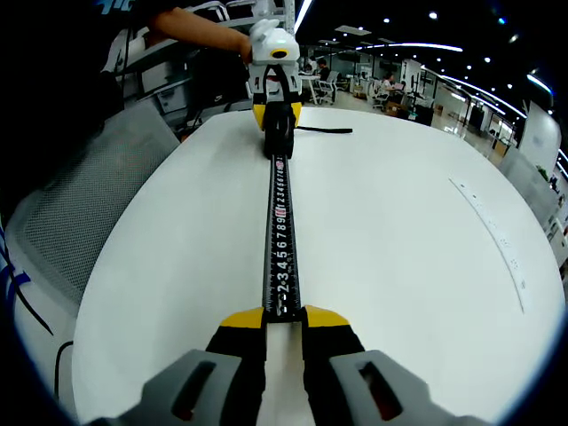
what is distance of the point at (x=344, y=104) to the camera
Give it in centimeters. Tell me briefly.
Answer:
Roughly 381.0cm.
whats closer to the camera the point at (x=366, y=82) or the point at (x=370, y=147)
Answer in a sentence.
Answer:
It's the point at (x=370, y=147).
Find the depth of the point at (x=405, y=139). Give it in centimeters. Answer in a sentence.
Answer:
It's about 39.2cm away.
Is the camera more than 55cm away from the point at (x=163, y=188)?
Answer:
No.
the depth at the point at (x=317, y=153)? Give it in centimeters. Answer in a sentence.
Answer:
The depth is 30.1cm.
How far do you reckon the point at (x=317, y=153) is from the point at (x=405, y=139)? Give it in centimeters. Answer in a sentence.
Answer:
I get 29.3cm.
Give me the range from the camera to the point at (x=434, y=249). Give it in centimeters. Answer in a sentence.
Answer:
That's 16.0cm.
